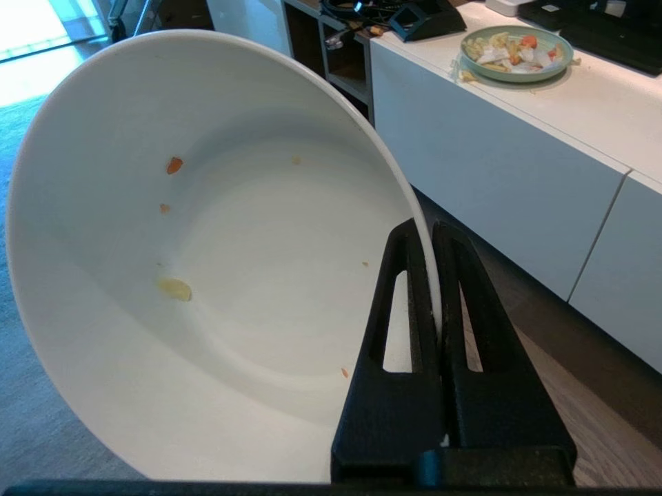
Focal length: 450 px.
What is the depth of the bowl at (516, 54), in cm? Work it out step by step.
Real size ≈ 19.7 cm
Opposite edges: (460, 54), (573, 54)
Size in the image = 573 − 460 = 113 px
Distance = focal length × real size / size in the image = 450 × 19.7 / 113 = 78.5 cm
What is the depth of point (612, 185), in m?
0.612
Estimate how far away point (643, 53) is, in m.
0.780
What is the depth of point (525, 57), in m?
0.791
